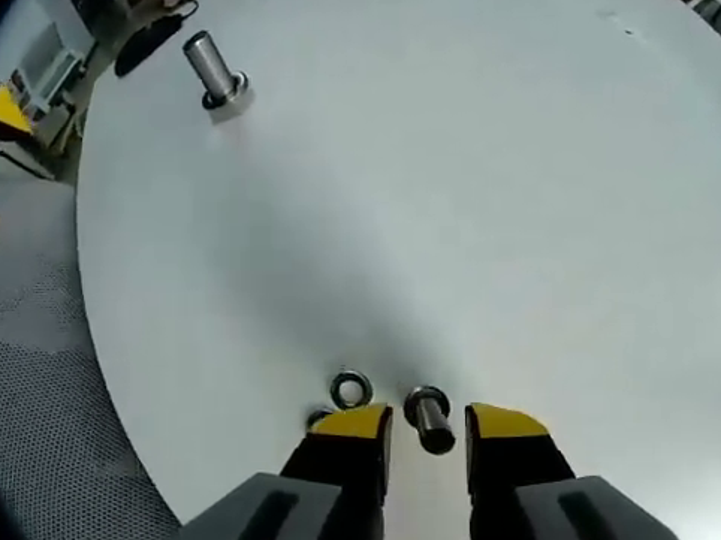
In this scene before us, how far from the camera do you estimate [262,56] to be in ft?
0.692

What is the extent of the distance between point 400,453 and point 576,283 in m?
0.120

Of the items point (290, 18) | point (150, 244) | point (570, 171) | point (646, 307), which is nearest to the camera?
point (646, 307)

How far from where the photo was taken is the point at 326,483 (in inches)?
2.39

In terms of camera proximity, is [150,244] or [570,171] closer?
[570,171]

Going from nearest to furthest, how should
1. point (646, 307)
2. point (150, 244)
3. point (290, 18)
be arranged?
point (646, 307) → point (150, 244) → point (290, 18)

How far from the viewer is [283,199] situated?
0.548ft

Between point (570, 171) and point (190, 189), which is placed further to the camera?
point (190, 189)

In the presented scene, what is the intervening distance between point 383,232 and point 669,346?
7.05 inches

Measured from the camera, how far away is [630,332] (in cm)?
11.9

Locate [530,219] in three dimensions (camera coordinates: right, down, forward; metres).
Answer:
(0.086, -0.027, 0.144)

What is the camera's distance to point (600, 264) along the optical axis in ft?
0.432

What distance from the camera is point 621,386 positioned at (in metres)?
0.113

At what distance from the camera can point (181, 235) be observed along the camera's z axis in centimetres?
17.4

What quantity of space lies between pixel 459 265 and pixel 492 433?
85mm

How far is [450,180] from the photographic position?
15.5 cm

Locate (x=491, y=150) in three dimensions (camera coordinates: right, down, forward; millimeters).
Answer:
(71, -68, 157)

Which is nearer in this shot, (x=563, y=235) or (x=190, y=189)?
(x=563, y=235)

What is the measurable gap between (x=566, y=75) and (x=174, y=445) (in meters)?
0.364

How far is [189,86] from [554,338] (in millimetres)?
332

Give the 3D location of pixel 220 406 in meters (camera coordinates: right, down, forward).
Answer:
(-0.076, 0.070, 0.144)

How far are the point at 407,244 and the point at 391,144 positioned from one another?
0.198 feet

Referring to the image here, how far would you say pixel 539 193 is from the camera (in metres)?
0.147
